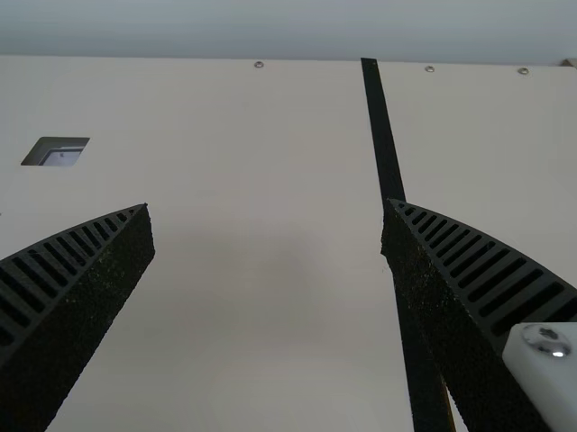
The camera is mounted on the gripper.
Question: Tell me the distance from the camera to the can at (x=300, y=221). Measure in cm. Answer in a sentence. If it isn't there, say "absent".
Answer: absent

Question: Where in the image do you see the table, and how far from the camera (in cm)? If it isn't there, say "absent".
Answer: (x=253, y=296), 30.0 cm

Question: Pick the nearer of the surface at (x=416, y=178) and the surface at (x=383, y=301). Answer in a sentence.
Answer: The surface at (x=383, y=301) is closest.

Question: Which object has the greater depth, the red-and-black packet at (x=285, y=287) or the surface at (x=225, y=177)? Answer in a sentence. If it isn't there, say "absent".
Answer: absent

